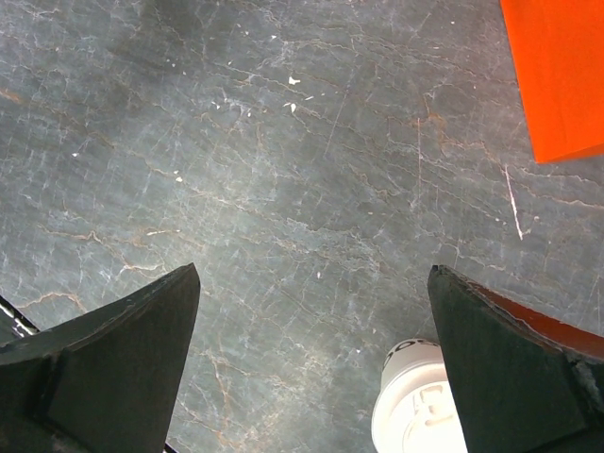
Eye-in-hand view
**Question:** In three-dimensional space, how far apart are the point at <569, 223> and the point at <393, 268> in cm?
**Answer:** 16.2 cm

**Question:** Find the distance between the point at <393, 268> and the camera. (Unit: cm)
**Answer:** 37.4 cm

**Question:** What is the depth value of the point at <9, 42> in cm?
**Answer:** 41.8 cm

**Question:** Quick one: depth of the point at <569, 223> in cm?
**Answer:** 35.5 cm

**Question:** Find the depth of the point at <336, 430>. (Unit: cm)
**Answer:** 38.1 cm

